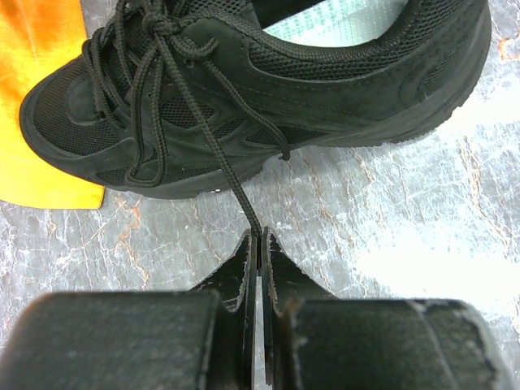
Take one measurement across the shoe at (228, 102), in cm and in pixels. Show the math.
Real size ≈ 26.3 cm
Endpoints: (23, 102), (462, 102)
Size in the image = 462 - 23 = 439 px
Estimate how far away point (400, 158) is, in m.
0.202
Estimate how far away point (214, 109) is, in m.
0.148
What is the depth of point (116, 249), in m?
0.253
